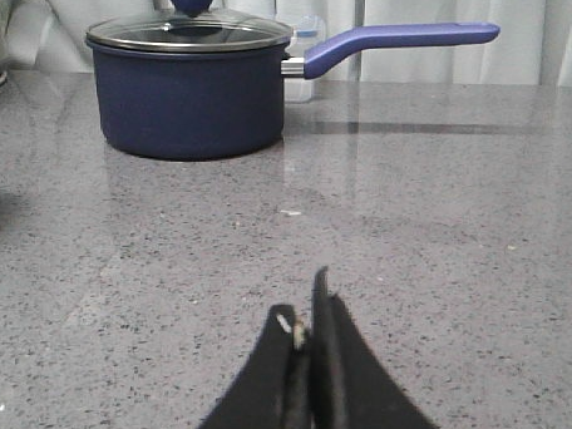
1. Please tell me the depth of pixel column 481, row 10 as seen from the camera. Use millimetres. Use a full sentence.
The camera is separated from pixel column 481, row 10 by 669 mm.
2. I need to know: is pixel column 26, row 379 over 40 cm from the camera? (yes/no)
no
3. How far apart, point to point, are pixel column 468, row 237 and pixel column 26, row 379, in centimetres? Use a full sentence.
Between pixel column 468, row 237 and pixel column 26, row 379, the distance is 23.8 cm.
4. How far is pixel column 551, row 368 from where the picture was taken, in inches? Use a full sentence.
Pixel column 551, row 368 lies at roughly 9.9 in from the camera.
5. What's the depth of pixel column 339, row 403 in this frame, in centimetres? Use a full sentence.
The depth of pixel column 339, row 403 is 8.1 cm.
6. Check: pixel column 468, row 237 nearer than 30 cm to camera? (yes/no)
no
